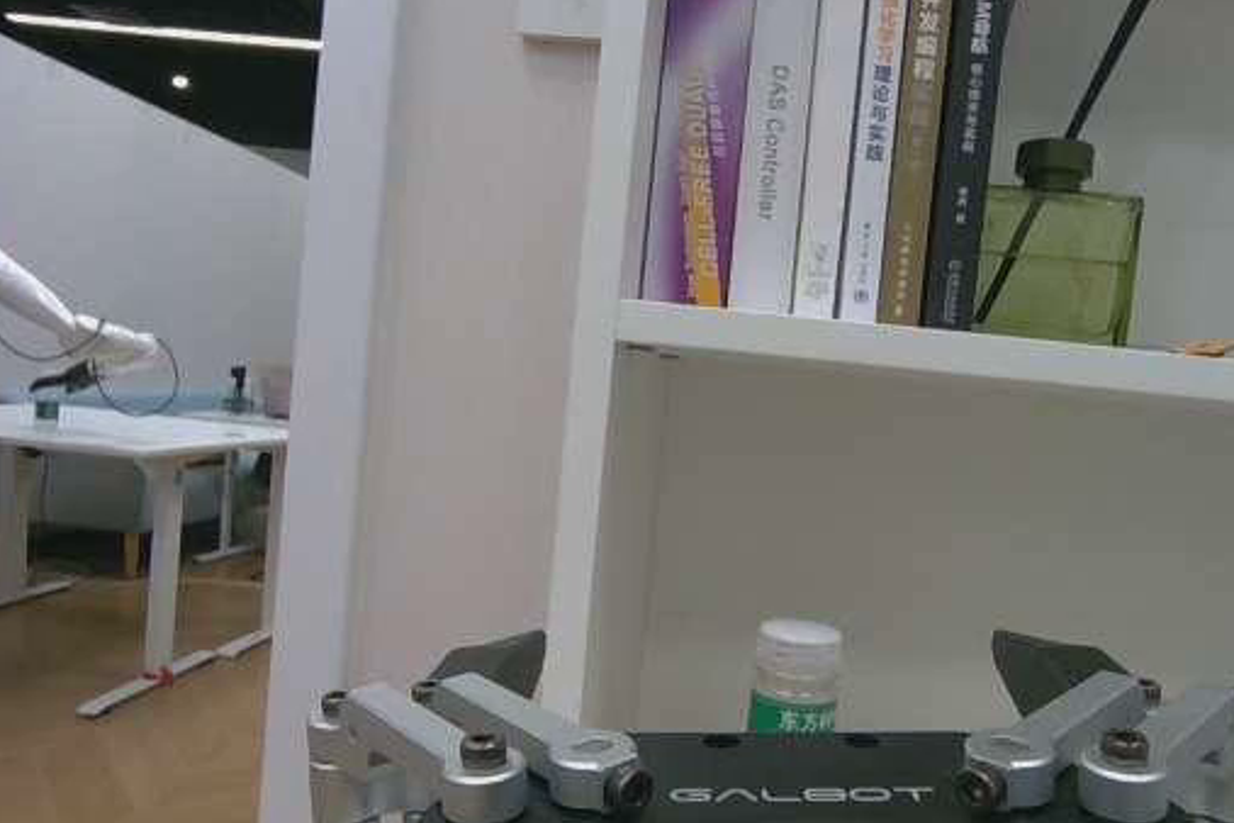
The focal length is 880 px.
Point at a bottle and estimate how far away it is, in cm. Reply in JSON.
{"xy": [792, 697], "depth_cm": 37.4}
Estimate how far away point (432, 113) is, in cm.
58.2
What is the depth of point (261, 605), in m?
3.244
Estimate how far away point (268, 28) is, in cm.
470.0
